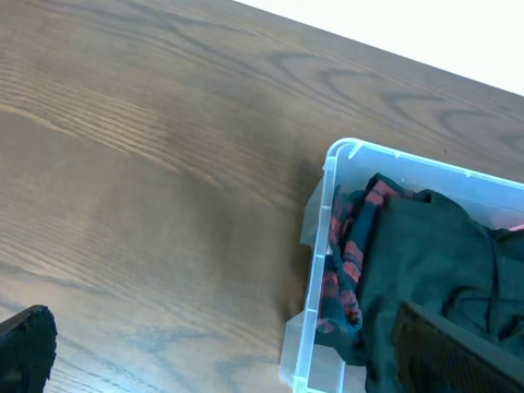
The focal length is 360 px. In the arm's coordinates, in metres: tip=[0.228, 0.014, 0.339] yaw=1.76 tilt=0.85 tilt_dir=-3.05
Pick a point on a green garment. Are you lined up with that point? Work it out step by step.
Green garment: at (440, 258)
Going straight down, the gripper lands at: (182, 337)
Gap right in the image ~ 0.230 m
Gap up in the image ~ 0.067 m
Image right, in the arm's axes = (cos(yaw), sin(yaw)) = (cos(1.76), sin(1.76)) = (-0.188, 0.982)
Image up, in the arm's axes = (-sin(yaw), cos(yaw)) = (-0.982, -0.188)
Move = gap right * image right + gap up * image up = 0.230 * (-0.188, 0.982) + 0.067 * (-0.982, -0.188) = (-0.109, 0.213) m
New position = tip + move = (0.228, 0.014) + (-0.109, 0.213) = (0.119, 0.227) m
Length of the move = sqrt((-0.109)**2 + 0.213**2) = 0.239 m
Lined up (within 0.02 m)? 0.239 >= 0.02, so no
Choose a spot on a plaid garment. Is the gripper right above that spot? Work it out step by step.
Plaid garment: at (356, 207)
Going straight down, the gripper lands at: (182, 337)
Gap right in the image ~ 0.171 m
Gap up in the image ~ 0.124 m
Image right, in the arm's axes = (cos(yaw), sin(yaw)) = (cos(1.76), sin(1.76)) = (-0.188, 0.982)
Image up, in the arm's axes = (-sin(yaw), cos(yaw)) = (-0.982, -0.188)
Move = gap right * image right + gap up * image up = 0.171 * (-0.188, 0.982) + 0.124 * (-0.982, -0.188) = (-0.154, 0.145) m
New position = tip + move = (0.228, 0.014) + (-0.154, 0.145) = (0.074, 0.159) m
Length of the move = sqrt((-0.154)**2 + 0.145**2) = 0.212 m
Lined up (within 0.02 m)? 0.212 >= 0.02, so no
